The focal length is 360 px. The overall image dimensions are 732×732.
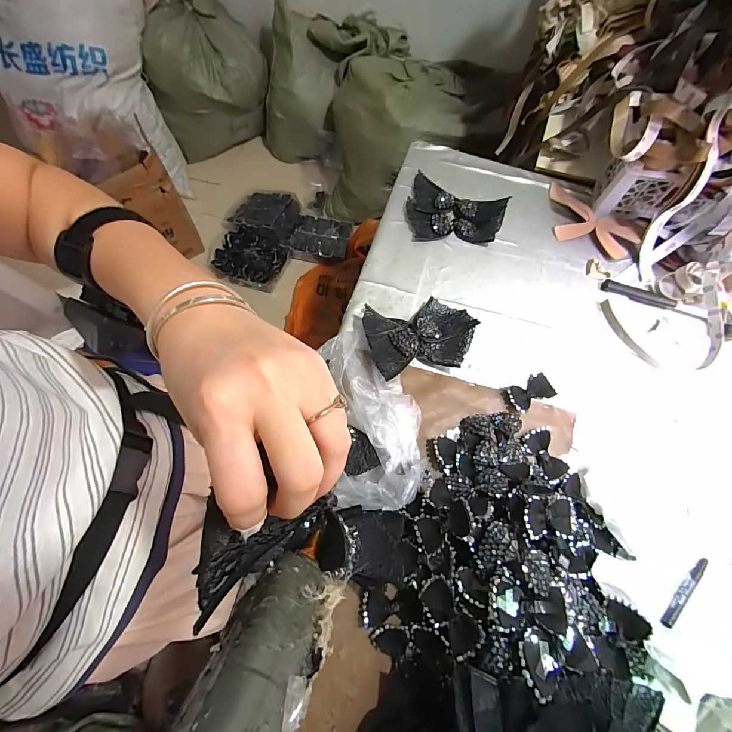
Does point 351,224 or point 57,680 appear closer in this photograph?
point 57,680

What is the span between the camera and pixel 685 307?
708 mm

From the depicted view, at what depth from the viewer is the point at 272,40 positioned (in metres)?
1.422

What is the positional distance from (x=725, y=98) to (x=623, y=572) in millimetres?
726

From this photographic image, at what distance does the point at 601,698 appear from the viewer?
417 millimetres

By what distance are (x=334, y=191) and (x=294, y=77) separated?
1.393 ft

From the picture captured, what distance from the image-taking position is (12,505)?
0.759ft

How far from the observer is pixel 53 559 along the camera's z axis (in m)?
0.246

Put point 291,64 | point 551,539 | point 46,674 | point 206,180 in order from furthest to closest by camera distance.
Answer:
point 206,180 > point 291,64 > point 551,539 > point 46,674

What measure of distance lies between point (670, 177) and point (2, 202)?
37.12 inches

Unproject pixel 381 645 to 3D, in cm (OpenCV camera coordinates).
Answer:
(2.3, 41.5, 53.6)

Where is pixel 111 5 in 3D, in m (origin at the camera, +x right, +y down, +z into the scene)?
(-0.765, -1.085, 1.085)

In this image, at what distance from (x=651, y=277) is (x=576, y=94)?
0.462 m

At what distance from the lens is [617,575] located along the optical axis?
52.1cm

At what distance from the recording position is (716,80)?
1.917 feet

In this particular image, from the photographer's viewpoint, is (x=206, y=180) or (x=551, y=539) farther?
(x=206, y=180)

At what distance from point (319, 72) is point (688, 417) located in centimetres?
161.3

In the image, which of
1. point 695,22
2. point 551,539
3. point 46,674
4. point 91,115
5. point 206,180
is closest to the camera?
point 46,674

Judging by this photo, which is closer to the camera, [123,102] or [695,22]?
[695,22]

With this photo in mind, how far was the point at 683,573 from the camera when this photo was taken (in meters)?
0.550

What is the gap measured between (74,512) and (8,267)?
2.336ft

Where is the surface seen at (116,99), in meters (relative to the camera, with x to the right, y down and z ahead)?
(-0.882, -0.944, 1.276)

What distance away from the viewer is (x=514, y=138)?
3.189 ft
